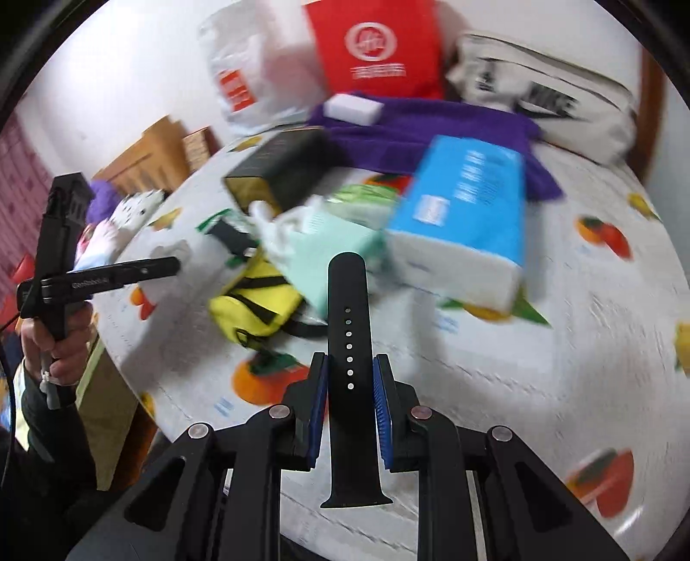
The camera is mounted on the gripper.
depth reading for point x=437, y=368:
0.160 meters
distance from camera to point x=238, y=263:
0.256 meters
3D dist point x=289, y=434 to point x=215, y=240:
0.285 meters
deeper of point x=215, y=240 and point x=356, y=389:
Point x=215, y=240
camera range to point x=289, y=434:
0.075 meters
depth at point x=269, y=266:
0.228 meters
point x=496, y=232 z distance from camera:
0.142 meters
measured distance point x=496, y=232 to point x=238, y=263:
0.235 meters
